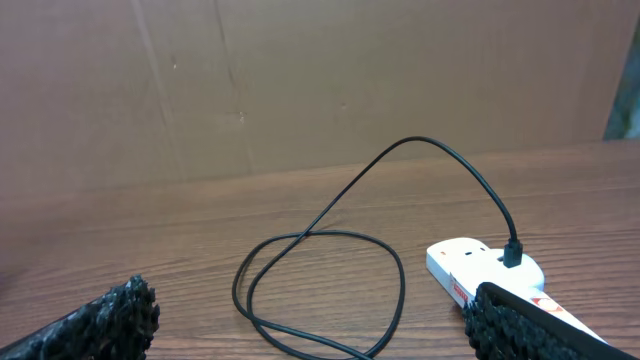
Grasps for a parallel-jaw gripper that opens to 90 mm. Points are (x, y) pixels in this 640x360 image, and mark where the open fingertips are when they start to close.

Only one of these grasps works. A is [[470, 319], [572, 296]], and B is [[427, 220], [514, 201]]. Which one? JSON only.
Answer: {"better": "B", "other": "off_balance"}

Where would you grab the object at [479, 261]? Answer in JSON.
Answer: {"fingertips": [[469, 231], [535, 231]]}

